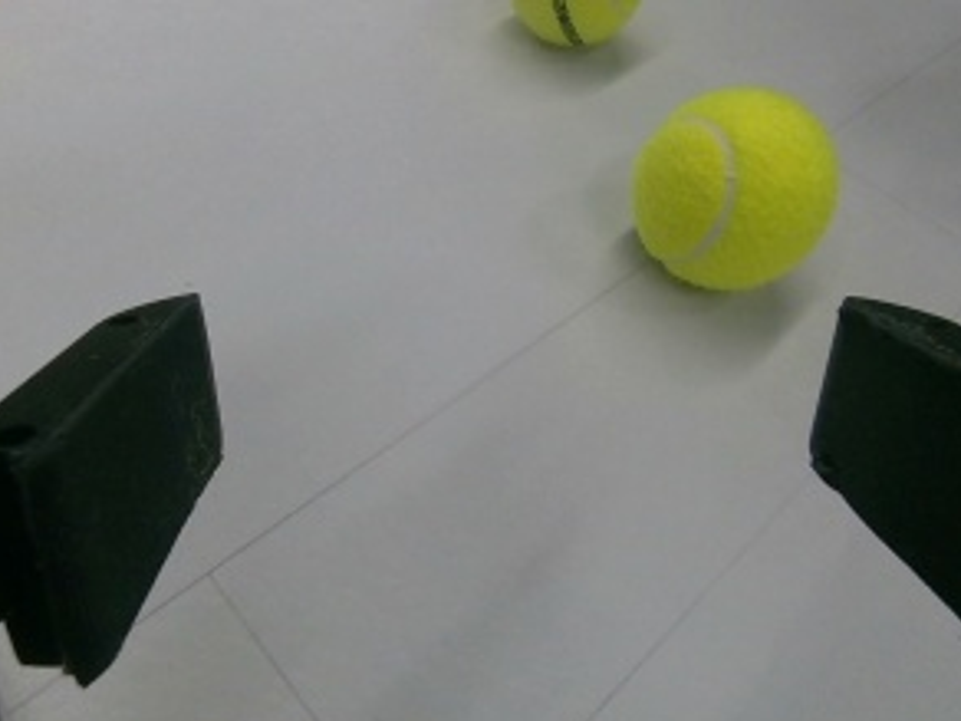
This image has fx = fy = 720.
The breadth of the tennis ball at (738,159) is about 6.3 centimetres.
